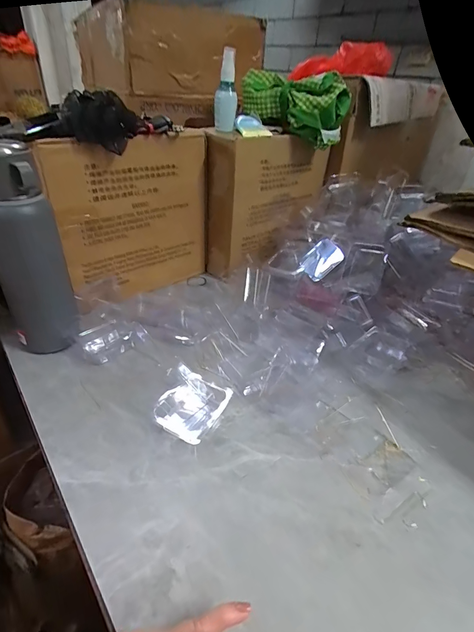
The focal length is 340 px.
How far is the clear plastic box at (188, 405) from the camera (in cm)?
43.1
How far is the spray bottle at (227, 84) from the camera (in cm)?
59.6
